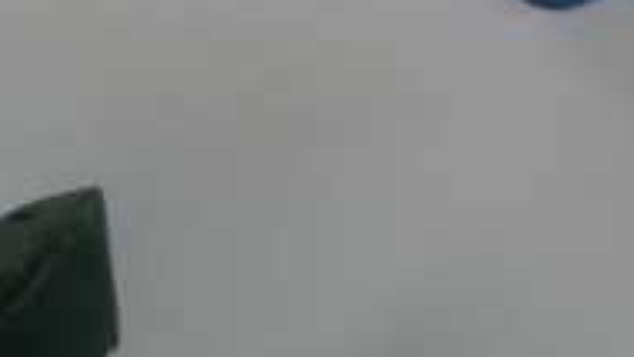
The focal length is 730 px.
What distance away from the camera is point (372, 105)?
21.1 cm

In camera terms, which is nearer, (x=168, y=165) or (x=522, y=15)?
(x=168, y=165)

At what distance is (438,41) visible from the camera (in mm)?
233

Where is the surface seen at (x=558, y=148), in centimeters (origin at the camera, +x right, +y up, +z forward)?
(7.0, 0.9, 20.5)

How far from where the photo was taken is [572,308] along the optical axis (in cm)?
16.9

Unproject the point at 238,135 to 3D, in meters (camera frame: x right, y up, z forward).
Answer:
(-0.021, 0.012, 0.199)

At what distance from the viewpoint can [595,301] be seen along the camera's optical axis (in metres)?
0.171

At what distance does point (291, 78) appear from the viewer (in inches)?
8.48

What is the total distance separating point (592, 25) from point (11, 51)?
0.187m

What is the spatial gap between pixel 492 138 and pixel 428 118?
0.063ft

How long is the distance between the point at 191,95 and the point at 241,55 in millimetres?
23

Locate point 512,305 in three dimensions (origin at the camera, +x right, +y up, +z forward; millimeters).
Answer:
(46, -30, 169)

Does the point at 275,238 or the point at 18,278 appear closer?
the point at 18,278

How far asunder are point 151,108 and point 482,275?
0.100 m

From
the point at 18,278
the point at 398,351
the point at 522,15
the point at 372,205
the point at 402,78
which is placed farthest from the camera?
the point at 522,15

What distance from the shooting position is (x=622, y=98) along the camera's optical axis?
0.728 feet

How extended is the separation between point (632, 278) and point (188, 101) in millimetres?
127

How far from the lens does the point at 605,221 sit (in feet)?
0.618

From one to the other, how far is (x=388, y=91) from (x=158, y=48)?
70 millimetres

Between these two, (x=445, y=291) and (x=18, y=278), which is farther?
(x=445, y=291)

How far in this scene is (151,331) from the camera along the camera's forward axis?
158 millimetres

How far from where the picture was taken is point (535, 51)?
234 millimetres

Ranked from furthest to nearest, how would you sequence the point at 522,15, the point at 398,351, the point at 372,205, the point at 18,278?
the point at 522,15
the point at 372,205
the point at 398,351
the point at 18,278
